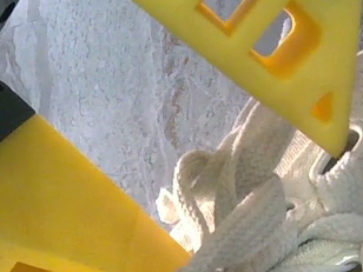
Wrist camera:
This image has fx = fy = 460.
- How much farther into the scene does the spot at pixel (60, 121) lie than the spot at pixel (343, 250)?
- About 0.155 m.
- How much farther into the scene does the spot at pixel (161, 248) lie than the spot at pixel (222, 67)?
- About 0.039 m.
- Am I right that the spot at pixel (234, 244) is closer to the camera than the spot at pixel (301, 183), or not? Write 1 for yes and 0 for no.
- 1
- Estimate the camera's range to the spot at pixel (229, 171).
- About 0.122 m.
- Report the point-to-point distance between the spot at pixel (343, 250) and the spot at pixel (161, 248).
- About 0.049 m.
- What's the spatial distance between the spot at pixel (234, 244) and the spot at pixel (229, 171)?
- About 0.024 m.
